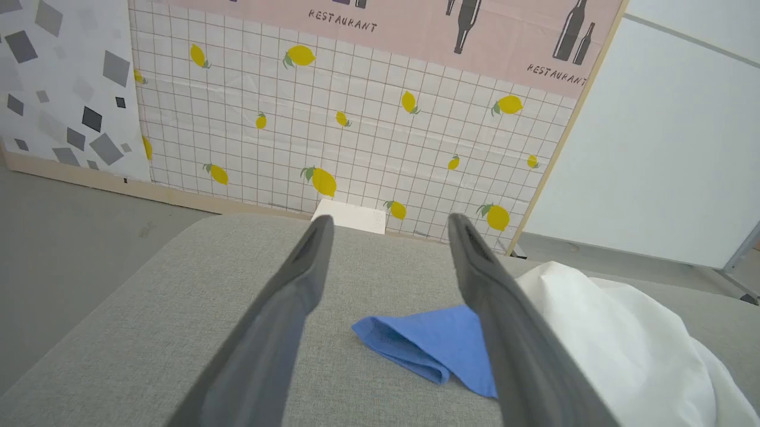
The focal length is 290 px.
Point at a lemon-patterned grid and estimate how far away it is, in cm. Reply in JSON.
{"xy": [386, 150], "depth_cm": 89.6}
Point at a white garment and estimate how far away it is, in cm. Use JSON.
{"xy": [661, 380], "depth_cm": 23.6}
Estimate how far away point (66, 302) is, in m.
0.642
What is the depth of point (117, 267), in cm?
76.2
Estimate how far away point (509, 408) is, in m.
0.069
